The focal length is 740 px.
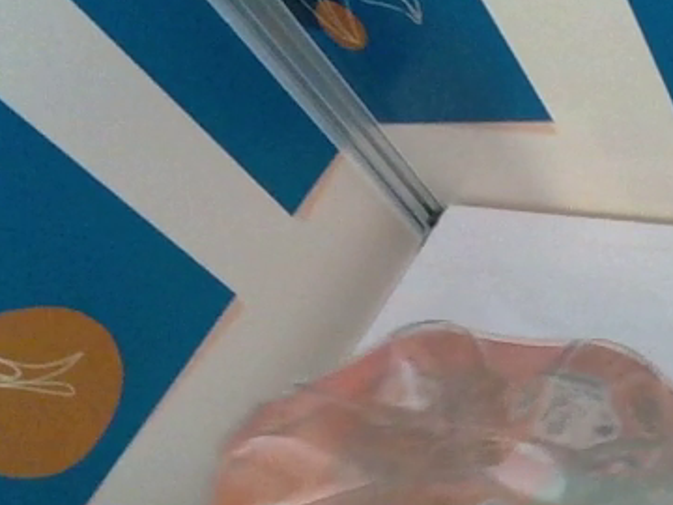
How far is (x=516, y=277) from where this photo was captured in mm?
743

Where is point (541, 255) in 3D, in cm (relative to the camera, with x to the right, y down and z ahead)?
(21.1, 0.3, 74.1)

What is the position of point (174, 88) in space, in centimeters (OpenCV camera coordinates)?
(-15.4, -15.7, 74.7)

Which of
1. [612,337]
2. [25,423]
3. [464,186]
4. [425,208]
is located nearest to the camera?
[612,337]

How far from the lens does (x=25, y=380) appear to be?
0.69 m

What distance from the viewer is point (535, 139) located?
0.69m

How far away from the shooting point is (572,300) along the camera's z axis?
67.5 centimetres

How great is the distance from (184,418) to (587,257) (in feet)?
1.47

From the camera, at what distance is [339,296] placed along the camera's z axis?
2.929ft

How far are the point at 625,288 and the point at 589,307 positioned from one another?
0.119ft

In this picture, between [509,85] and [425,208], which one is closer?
[509,85]

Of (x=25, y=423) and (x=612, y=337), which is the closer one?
(x=612, y=337)

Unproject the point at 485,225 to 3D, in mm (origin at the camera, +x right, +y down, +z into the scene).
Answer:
(170, -31, 829)

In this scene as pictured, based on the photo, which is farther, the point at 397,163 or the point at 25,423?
the point at 397,163

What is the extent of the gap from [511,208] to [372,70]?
0.22 meters

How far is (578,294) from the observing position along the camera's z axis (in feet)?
2.22

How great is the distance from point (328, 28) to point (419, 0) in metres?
0.14

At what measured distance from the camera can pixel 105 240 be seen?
72.2cm

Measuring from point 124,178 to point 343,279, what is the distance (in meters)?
0.29

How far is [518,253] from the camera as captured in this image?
0.76 m

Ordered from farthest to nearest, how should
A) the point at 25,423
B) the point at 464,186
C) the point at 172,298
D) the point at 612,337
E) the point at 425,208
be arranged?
the point at 425,208 → the point at 464,186 → the point at 172,298 → the point at 25,423 → the point at 612,337

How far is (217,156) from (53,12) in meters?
0.19

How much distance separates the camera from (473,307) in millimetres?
756
